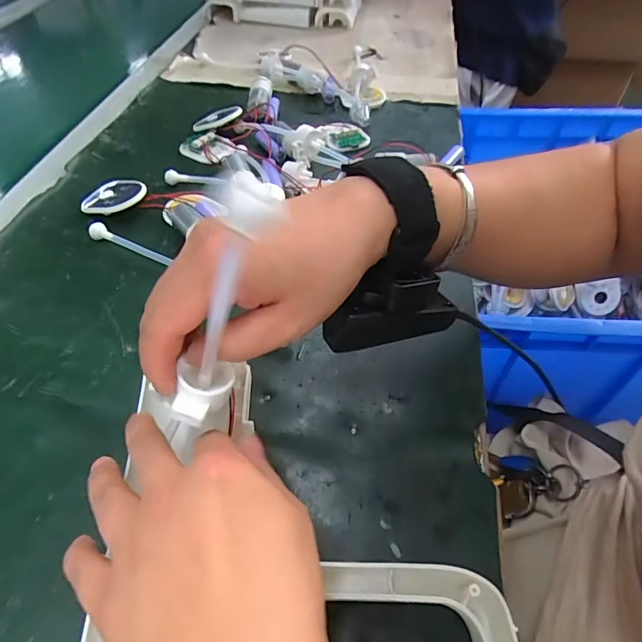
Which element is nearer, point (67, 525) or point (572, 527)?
point (67, 525)

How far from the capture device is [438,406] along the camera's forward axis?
0.30m

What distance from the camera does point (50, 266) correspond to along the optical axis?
365 millimetres

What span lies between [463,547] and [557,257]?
6.89 inches

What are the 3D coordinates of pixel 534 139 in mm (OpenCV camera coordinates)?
(323, -275, 683)

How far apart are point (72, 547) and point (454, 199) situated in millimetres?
241

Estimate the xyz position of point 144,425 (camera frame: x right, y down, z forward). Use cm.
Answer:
(-8.3, 5.0, 21.3)

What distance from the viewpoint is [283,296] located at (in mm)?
187

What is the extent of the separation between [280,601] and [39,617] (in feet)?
0.52

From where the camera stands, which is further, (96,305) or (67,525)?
(96,305)

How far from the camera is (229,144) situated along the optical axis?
0.49 metres

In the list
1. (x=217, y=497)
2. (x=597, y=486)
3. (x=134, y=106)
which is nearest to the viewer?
(x=217, y=497)

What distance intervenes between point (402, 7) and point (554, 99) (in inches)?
35.00

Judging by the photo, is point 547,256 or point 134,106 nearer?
point 547,256

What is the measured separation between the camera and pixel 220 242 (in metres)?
0.18

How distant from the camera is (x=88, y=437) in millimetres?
274

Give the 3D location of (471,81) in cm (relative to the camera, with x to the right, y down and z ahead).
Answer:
(34.8, -55.2, 104.2)

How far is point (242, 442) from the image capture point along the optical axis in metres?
0.22

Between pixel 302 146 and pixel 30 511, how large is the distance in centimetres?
35.9

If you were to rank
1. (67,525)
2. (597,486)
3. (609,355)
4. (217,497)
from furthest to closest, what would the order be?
(609,355), (597,486), (67,525), (217,497)

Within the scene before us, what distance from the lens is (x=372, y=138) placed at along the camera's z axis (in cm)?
51.7

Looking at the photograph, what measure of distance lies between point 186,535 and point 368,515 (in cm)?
12.2

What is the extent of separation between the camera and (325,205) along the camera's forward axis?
7.69 inches
